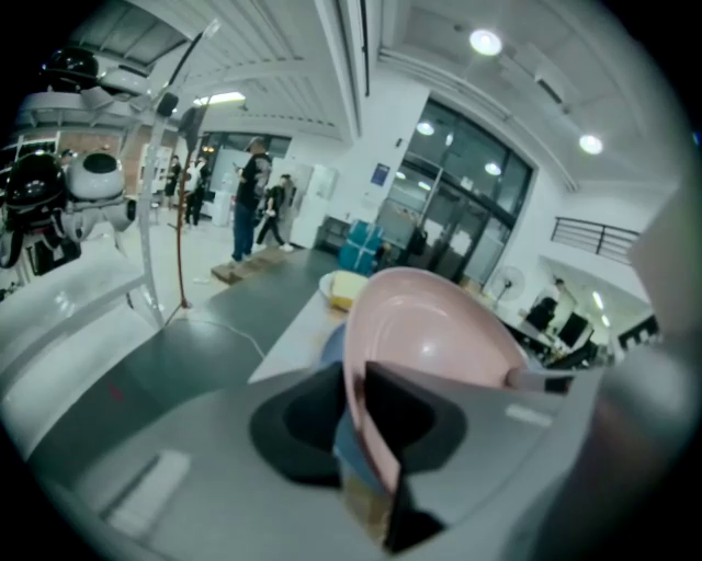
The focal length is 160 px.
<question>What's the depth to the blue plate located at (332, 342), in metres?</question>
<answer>The blue plate located at (332, 342) sits about 0.17 m away.</answer>
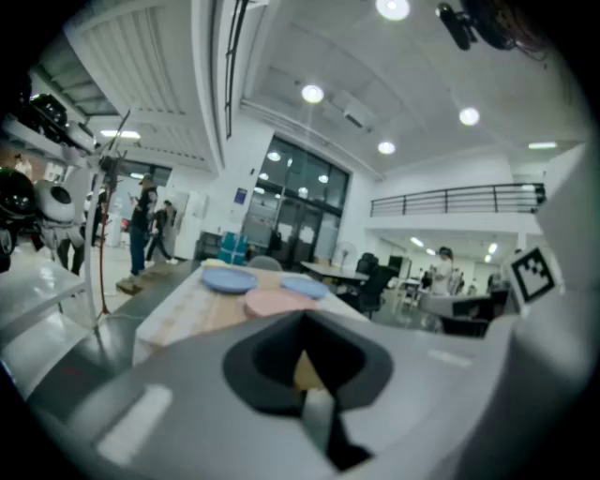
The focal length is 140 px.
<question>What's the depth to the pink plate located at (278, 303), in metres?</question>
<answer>The pink plate located at (278, 303) sits about 0.48 m away.</answer>
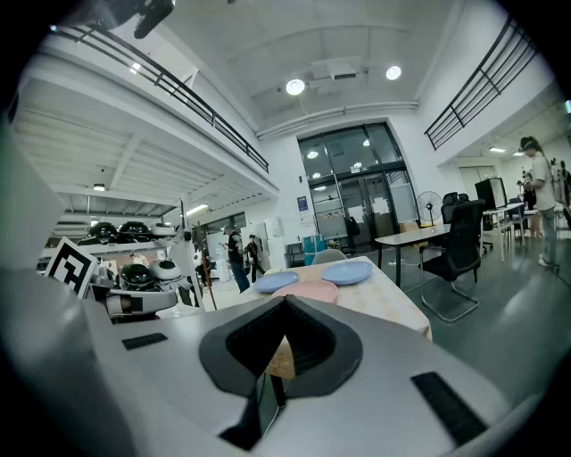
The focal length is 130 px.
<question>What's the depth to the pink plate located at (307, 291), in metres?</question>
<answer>The pink plate located at (307, 291) sits about 0.51 m away.</answer>
